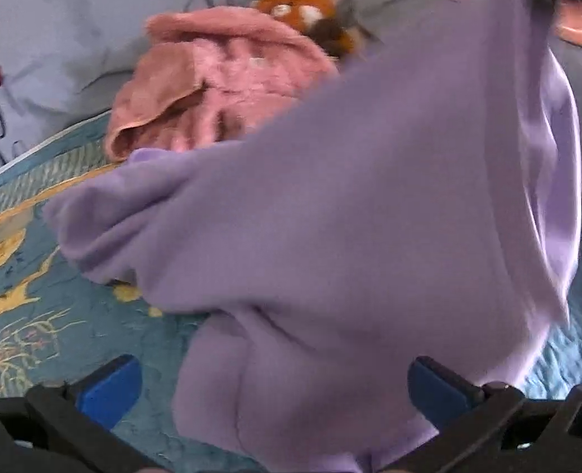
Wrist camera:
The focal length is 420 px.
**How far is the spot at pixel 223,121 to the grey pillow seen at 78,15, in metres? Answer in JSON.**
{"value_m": 0.428}

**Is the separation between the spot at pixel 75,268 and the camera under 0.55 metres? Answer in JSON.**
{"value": true}

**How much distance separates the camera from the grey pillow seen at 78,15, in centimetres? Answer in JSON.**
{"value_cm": 62.5}

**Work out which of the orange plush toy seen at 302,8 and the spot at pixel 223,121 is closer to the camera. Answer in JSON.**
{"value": "spot at pixel 223,121"}

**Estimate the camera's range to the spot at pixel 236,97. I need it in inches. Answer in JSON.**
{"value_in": 21.1}

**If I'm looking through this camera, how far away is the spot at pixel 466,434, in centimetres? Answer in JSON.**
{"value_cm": 7.1}

